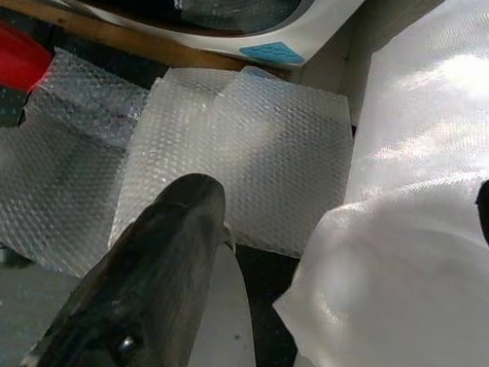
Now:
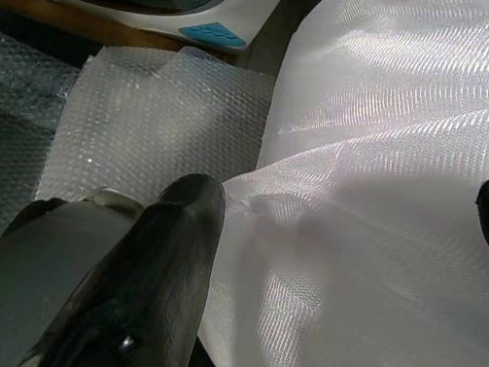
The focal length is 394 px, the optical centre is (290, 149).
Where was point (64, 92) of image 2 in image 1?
[134, 113]
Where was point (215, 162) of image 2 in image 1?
[281, 176]
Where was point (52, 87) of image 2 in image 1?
[122, 107]
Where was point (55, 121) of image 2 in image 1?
[126, 140]
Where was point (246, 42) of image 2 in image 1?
[305, 59]
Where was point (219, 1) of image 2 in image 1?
[287, 23]
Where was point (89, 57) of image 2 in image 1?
[157, 79]
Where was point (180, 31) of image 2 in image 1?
[240, 51]
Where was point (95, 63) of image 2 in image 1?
[163, 85]
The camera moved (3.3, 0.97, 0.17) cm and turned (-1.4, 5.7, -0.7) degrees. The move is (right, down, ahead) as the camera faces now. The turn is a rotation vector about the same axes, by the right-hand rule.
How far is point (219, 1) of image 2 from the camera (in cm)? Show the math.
Match in image 1: (287, 23)
Lens distortion: small
With the camera's turn undone = (287, 23) rotated by (1.4, -5.7, 0.7) degrees = (249, 11)
Parallax in x = 249 − 219 = 30 px
Pixels from centre = 249 − 290 = -41 px
Depth = (focal length × move right − pixels from centre × move ahead) / parallax = (394 × 3.3 − (-41) × 0.17) / 30 = (1300.2 − (-6.97)) / 30 = 1307.17 / 30 = 43.6 cm
